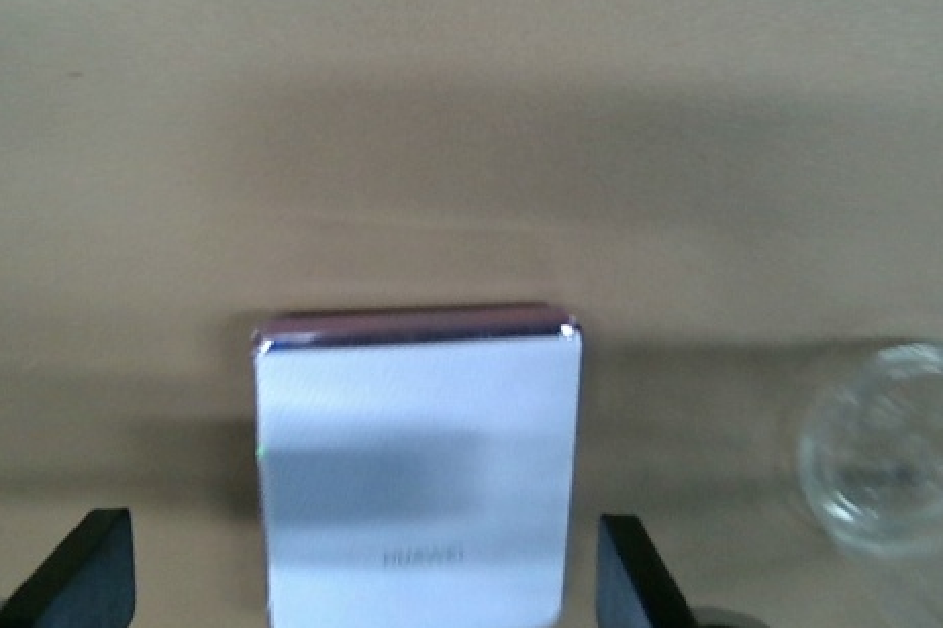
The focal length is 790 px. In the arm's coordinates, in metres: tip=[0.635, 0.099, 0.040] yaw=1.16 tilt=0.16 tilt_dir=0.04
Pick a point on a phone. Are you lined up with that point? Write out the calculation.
Phone: at (419, 478)
Where the gripper would land: (371, 465)
Offset right in the image ~ 0.012 m
Offset up in the image ~ -0.005 m
Image right, in the arm's axes = (cos(yaw), sin(yaw)) = (cos(1.16), sin(1.16)) = (0.399, 0.917)
Image up, in the arm's axes = (-sin(yaw), cos(yaw)) = (-0.917, 0.399)
Move = offset right * image right + offset up * image up = 0.012 * (0.399, 0.917) + (-0.005) * (-0.917, 0.399) = (0.009, 0.009) m
Target = tip + move = (0.635, 0.099) + (0.009, 0.009) = (0.644, 0.108) m
Distance to move = sqrt(0.009**2 + 0.009**2) = 0.013 m
Lined up (within 0.02 m)? 0.013 < 0.02, so yes
